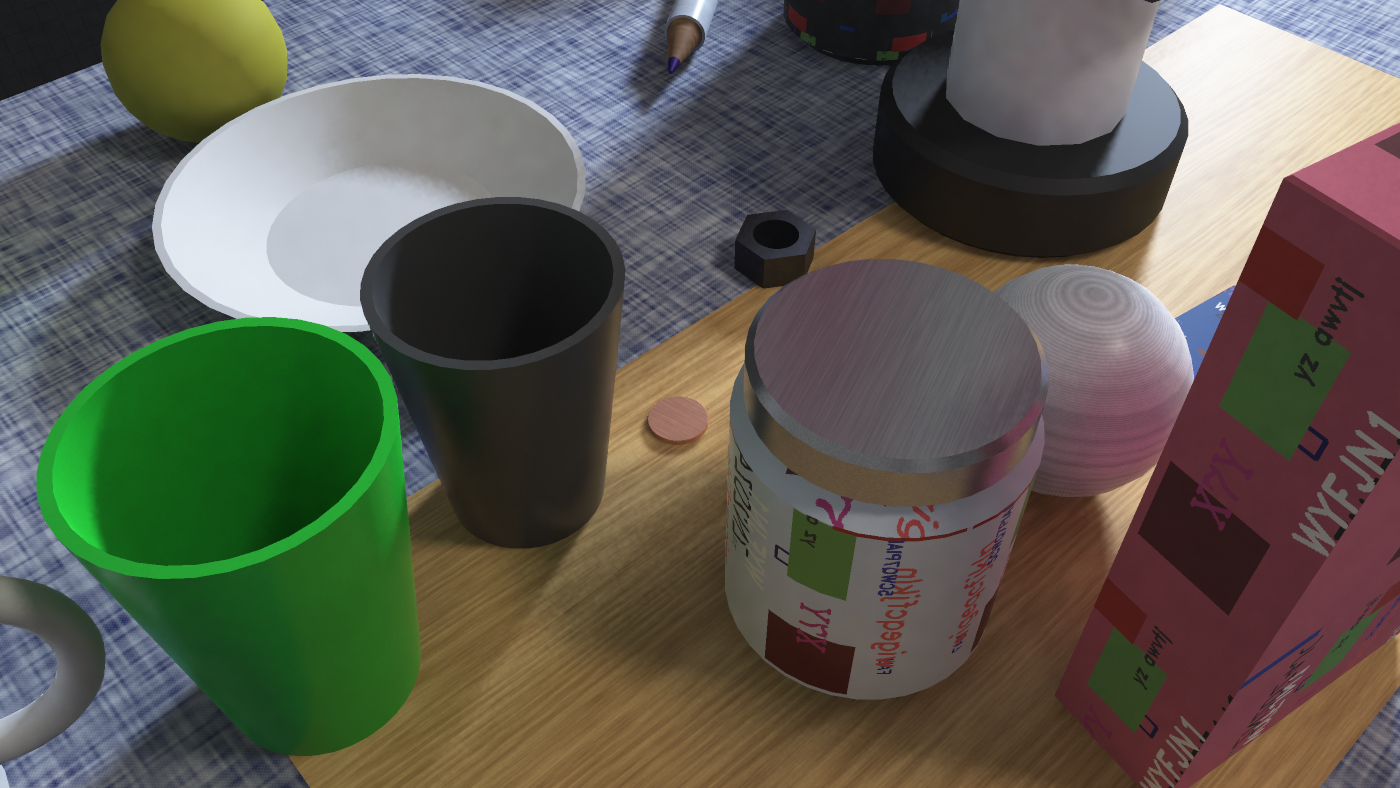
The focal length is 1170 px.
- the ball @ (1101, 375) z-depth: 12.0in
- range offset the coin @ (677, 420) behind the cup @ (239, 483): 3.1in
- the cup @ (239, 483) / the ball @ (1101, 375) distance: 8.7in
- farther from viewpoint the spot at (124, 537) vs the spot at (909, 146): the spot at (909, 146)
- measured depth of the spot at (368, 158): 18.1in
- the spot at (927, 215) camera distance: 17.0in
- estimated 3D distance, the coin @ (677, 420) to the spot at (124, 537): 6.5in
